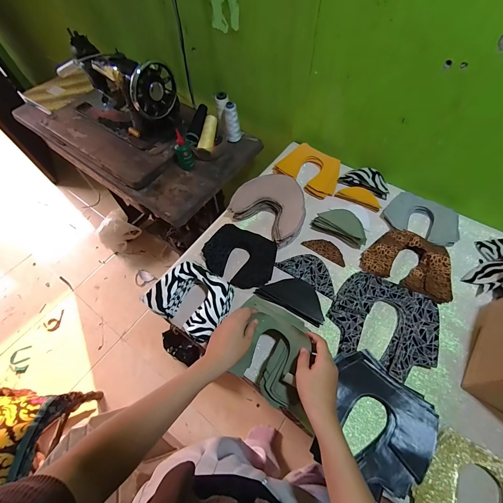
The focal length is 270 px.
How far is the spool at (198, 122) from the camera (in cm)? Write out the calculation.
Endpoints: (204, 104), (190, 144)
True span ~ 12.3 cm
Apparent span = sqrt((204 - 190)**2 + (144 - 104)**2) = 42 px
Distance from the camera = focal length * true span / apparent span = 270 * 12.3 / 42 = 79.1 cm
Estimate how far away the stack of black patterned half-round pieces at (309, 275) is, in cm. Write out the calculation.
Endpoints: (276, 262), (333, 297)
True span ~ 15.2 cm
Apparent span = sqrt((333 - 276)**2 + (297 - 262)**2) = 67 px
Distance from the camera = focal length * true span / apparent span = 270 * 15.2 / 67 = 61.3 cm
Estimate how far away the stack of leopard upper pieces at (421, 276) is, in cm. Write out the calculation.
Endpoints: (361, 254), (452, 293)
True span ~ 21.8 cm
Apparent span = sqrt((452 - 361)**2 + (293 - 254)**2) = 99 px
Distance from the camera = focal length * true span / apparent span = 270 * 21.8 / 99 = 59.5 cm
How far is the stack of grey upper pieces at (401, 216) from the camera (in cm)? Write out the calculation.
Endpoints: (383, 209), (459, 238)
True span ~ 19.5 cm
Apparent span = sqrt((459 - 383)**2 + (238 - 209)**2) = 81 px
Distance from the camera = focal length * true span / apparent span = 270 * 19.5 / 81 = 65.0 cm
